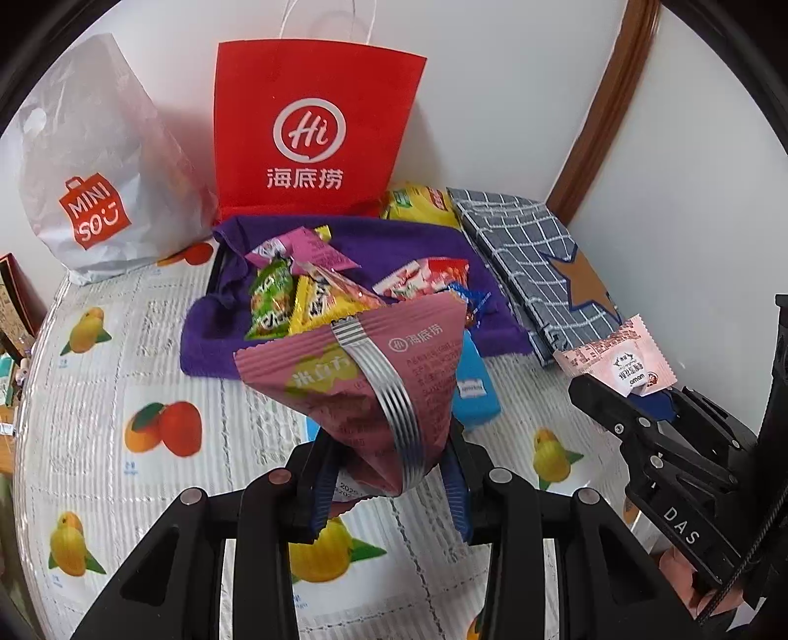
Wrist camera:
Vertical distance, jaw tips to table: 123 mm
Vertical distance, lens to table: 244 mm
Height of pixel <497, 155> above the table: 138 mm
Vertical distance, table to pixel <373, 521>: 0 mm
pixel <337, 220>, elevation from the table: 35 mm
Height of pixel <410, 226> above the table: 34 mm
